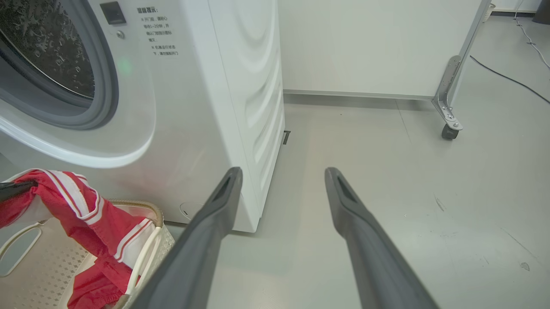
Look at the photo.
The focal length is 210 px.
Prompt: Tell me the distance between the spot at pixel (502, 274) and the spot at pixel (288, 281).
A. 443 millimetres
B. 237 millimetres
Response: A. 443 millimetres

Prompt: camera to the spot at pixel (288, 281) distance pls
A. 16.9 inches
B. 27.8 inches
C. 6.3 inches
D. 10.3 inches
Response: A. 16.9 inches

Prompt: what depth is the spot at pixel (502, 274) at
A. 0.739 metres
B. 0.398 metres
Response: B. 0.398 metres

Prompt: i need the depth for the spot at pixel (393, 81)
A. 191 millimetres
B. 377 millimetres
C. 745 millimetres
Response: C. 745 millimetres

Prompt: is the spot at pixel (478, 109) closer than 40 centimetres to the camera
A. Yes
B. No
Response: B. No

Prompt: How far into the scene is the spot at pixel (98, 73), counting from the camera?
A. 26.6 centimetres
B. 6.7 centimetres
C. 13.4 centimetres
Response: A. 26.6 centimetres

